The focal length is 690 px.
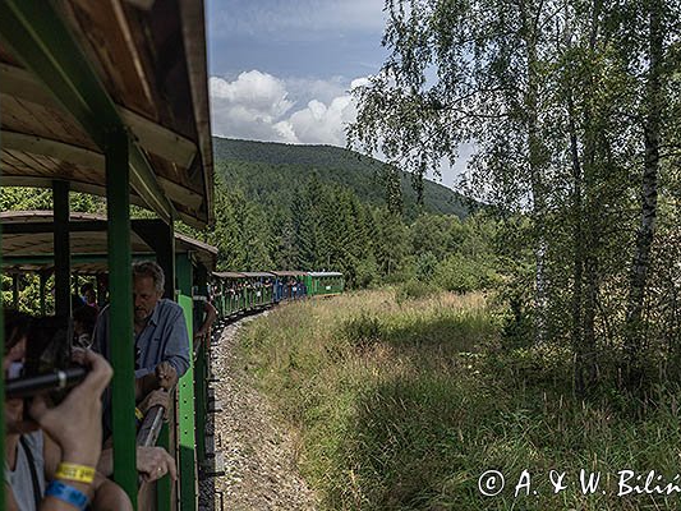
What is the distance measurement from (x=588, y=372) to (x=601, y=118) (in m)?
3.02

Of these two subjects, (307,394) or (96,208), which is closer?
(307,394)

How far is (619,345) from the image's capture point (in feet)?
25.8

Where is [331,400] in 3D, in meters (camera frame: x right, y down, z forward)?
(-0.14, 2.21, 10.45)

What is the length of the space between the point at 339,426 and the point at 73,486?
7947 mm

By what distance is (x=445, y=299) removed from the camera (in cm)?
2020

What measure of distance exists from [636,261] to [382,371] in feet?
13.8

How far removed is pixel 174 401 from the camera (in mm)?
4862

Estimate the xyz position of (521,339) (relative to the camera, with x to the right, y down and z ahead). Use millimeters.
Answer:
(2470, 1139, 9277)

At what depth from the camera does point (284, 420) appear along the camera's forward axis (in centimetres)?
1148

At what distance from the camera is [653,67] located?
7335 mm

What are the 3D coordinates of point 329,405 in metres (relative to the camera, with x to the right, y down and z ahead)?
(-0.17, 2.25, 10.26)

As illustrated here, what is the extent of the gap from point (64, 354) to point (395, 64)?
45.6ft

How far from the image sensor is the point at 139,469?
2392mm

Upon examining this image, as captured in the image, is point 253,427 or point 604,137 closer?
point 604,137

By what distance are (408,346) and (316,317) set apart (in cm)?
724

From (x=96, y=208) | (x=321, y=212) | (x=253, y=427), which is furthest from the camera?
(x=321, y=212)

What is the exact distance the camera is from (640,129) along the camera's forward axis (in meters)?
7.69

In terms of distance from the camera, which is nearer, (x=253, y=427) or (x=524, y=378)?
(x=524, y=378)

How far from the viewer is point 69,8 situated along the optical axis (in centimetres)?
119

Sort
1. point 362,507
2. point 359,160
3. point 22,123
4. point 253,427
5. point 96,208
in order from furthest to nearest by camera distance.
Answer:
point 96,208 > point 359,160 > point 253,427 > point 362,507 > point 22,123

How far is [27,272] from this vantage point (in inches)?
277

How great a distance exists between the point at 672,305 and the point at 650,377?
885 millimetres
